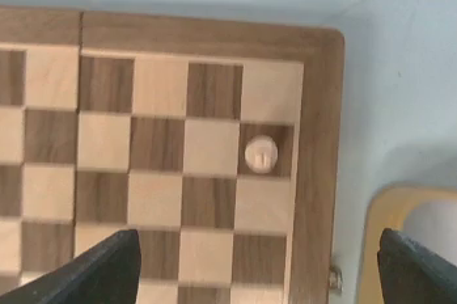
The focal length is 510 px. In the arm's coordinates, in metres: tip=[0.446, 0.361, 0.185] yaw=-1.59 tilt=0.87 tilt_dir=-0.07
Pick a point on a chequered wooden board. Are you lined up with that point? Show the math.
Chequered wooden board: at (28, 151)
Going straight down, the gripper lands at: (247, 207)
Offset right in the picture ≈ -0.119 m
Offset up in the picture ≈ 0.032 m
Picture right, in the arm's axes = (cos(yaw), sin(yaw)) = (cos(-1.59), sin(-1.59)) = (-0.019, -1.000)
Picture up, in the arm's axes = (-sin(yaw), cos(yaw)) = (1.000, -0.019)
Move = offset right × picture right + offset up × picture up = -0.119 × (-0.019, -1.000) + 0.032 × (1.000, -0.019) = (0.034, 0.118) m
Goal = tip + move = (0.446, 0.361) + (0.034, 0.118) = (0.480, 0.479) m
Distance to move = √(0.034² + 0.118²) = 0.123 m
Lined up (within 0.02 m)? 0.123 ≥ 0.02, so no
